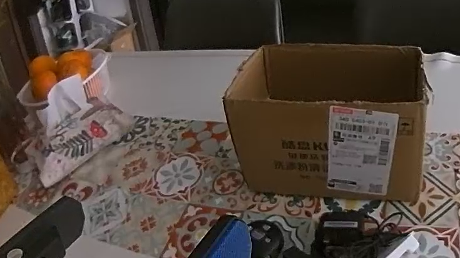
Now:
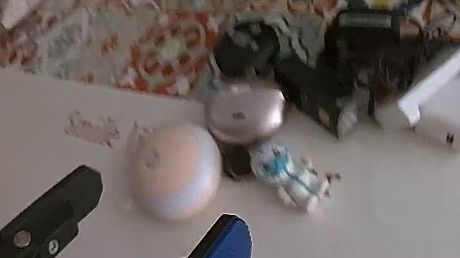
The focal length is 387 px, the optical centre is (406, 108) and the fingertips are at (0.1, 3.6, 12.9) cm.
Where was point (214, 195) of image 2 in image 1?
out of view
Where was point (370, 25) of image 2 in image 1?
[344, 227]
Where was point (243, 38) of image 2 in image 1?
[258, 234]
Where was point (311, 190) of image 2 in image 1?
out of view
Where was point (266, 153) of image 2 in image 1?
out of view
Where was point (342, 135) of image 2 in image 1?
out of view
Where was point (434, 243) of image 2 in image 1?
out of view
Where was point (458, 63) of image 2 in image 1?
[402, 249]
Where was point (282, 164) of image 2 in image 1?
out of view
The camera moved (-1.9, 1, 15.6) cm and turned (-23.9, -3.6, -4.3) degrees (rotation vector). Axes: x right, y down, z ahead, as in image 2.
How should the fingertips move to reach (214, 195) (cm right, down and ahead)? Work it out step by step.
Same point in image 1: out of view, so can't triangulate
Depth by eye ≈ 23.7 cm
Right of the camera ≈ -13.1 cm
Down from the camera ≈ 6.0 cm
Offset = (right, down, depth) − fingertips = (-13.1, 6.0, 23.7) − (0.1, 3.6, 12.9) = (-13.2, 2.4, 10.8) cm
Would closing now pinch that exact spot? no
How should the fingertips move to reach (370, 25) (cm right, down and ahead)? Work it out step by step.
Same point in image 1: (344, 227)
Lens distortion: too large to triangulate
Depth by eye ≈ 27.0 cm
Right of the camera = (x − centre x) × depth / focal length = (370 − 406) × 27.0 / 387 = -2.5 cm
Down from the camera = (y − centre y) × depth / focal length = (25 − 108) × 27.0 / 387 = -5.8 cm
Offset = (right, down, depth) − fingertips = (-2.5, -5.8, 27.0) − (0.1, 3.6, 12.9) = (-2.6, -9.4, 14.1) cm
Would closing now pinch that exact spot? no
